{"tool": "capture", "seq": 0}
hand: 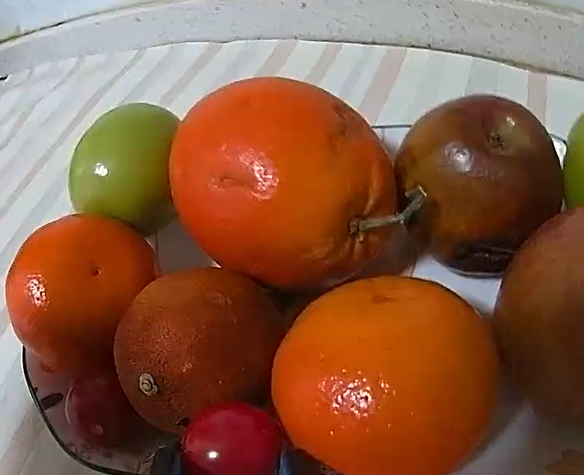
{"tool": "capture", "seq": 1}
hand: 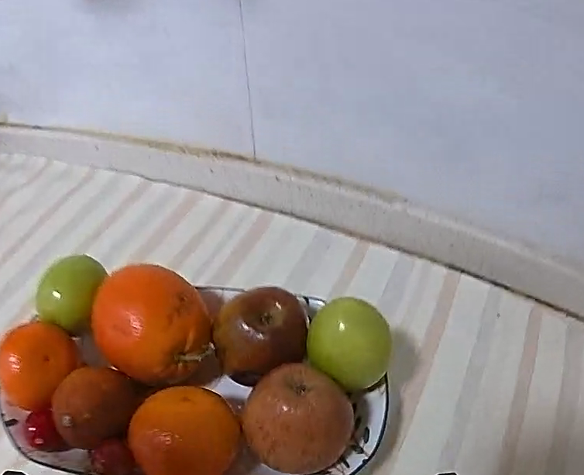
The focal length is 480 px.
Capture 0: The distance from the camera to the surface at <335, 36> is 328 mm.
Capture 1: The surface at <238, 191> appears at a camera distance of 471 mm.
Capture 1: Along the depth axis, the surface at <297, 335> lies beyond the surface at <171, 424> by 53 mm.
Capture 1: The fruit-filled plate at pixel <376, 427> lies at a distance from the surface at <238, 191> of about 273 mm.
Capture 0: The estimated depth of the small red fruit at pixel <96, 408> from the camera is 143 mm.
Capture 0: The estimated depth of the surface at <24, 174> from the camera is 323 mm.
